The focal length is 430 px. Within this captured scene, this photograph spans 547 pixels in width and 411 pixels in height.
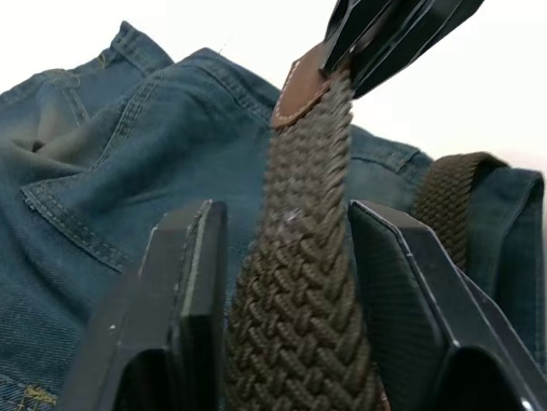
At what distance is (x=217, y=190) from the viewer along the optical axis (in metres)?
0.252

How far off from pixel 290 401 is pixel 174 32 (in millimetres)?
394

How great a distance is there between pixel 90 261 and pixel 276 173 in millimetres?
145

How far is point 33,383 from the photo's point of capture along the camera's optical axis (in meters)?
0.171

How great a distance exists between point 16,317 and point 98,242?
0.166ft

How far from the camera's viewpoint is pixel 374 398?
0.064 metres

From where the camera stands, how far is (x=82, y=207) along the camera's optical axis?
0.731 ft

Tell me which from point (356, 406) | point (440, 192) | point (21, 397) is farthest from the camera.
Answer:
point (440, 192)

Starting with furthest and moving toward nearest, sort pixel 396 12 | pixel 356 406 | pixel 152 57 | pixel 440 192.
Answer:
pixel 152 57
pixel 440 192
pixel 396 12
pixel 356 406

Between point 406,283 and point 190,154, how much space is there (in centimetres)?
21.4

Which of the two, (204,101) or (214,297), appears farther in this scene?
(204,101)

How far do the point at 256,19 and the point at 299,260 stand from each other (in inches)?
15.20

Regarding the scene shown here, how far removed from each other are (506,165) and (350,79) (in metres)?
0.177

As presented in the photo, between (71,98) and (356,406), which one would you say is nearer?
(356,406)

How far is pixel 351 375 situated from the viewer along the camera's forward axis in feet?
0.212

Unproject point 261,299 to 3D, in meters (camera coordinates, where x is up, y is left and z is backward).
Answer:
(-0.017, 0.002, -0.078)

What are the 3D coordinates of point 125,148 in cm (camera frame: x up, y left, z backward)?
(3.3, 8.6, -24.5)

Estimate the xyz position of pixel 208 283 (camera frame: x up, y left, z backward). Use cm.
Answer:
(-1.2, 1.0, -6.4)

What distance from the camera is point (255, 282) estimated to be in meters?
0.082

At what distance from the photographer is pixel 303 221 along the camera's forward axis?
83 millimetres

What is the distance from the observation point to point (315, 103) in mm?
109

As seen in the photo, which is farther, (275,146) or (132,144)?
(132,144)

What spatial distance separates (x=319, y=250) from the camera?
7.5 cm
